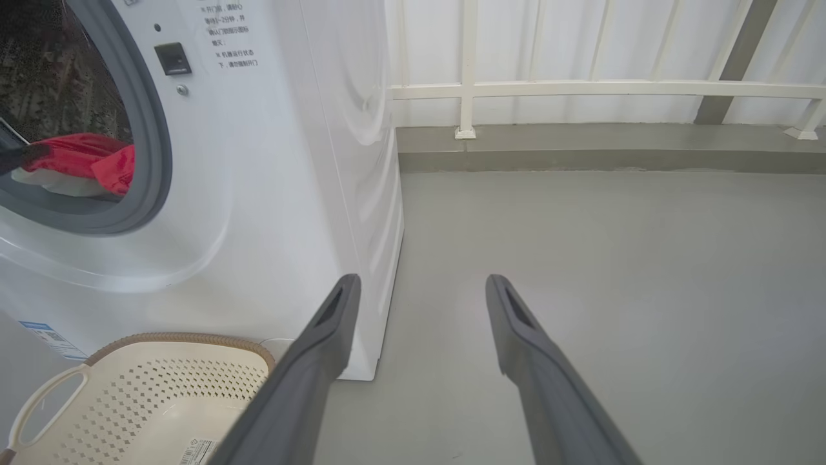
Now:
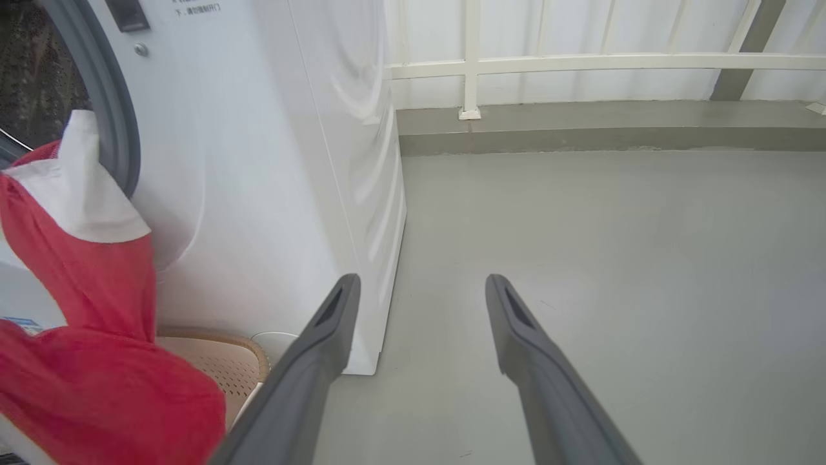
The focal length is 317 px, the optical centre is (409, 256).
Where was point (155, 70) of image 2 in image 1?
[194, 107]
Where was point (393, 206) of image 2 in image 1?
[393, 222]
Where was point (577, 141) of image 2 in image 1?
[567, 161]
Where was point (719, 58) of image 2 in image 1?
[701, 85]
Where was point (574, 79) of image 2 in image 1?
[565, 102]
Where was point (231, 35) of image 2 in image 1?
[265, 84]
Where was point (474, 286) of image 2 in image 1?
[472, 293]
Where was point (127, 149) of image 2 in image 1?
[160, 172]
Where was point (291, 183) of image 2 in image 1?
[308, 205]
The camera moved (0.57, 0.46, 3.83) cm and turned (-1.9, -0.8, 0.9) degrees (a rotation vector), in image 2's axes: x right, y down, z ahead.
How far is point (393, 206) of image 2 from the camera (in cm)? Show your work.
In image 1: (393, 222)
Lens distortion: small
Without the rotation = (393, 222) rotated by (1.9, 0.8, -0.9) degrees = (397, 212)
Disparity in y = 212 - 206 = 6 px, too small to triangulate
Estimated depth ~ 64.1 cm
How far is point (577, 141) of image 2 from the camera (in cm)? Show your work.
In image 1: (567, 161)
Lens distortion: small
Without the rotation = (567, 161) rotated by (1.9, 0.8, -0.9) degrees = (573, 146)
Disparity in y = 146 - 141 = 5 px, too small to triangulate
Estimated depth ~ 98.3 cm
